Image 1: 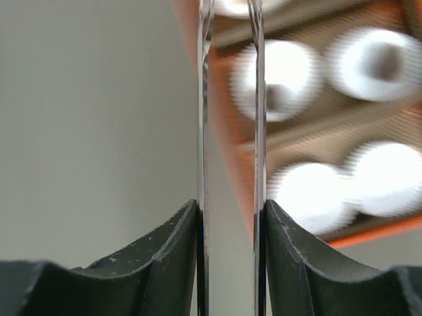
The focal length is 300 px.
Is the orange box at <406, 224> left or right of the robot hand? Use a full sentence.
The orange box at <406, 224> is positioned to the gripper's right.
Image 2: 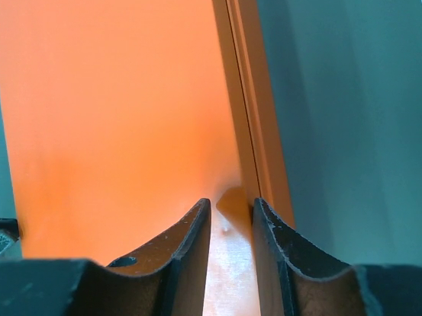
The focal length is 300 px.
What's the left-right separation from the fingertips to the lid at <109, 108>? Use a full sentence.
To line the gripper up with the lid at <109, 108>, it needs to move 0.074 meters left.
